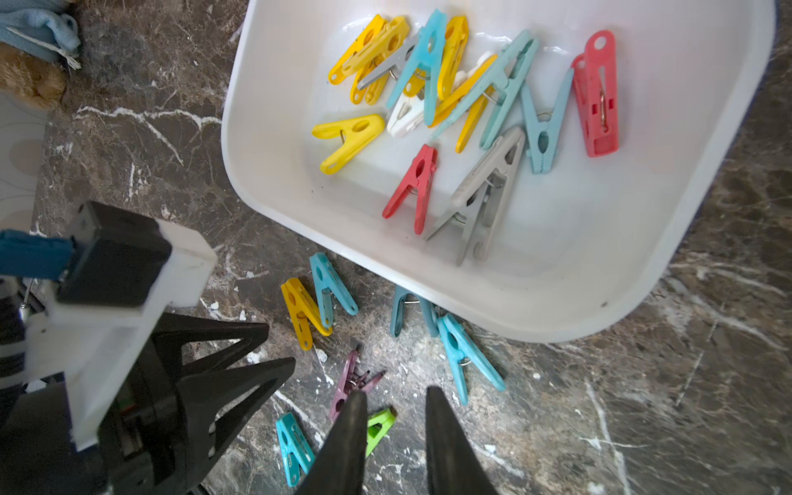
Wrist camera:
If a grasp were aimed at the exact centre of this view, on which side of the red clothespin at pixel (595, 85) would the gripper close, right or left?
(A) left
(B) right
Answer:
A
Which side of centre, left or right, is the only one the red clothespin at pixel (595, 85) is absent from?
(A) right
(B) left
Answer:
B
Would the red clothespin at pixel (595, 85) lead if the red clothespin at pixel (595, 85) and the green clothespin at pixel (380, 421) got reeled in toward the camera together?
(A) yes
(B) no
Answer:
A
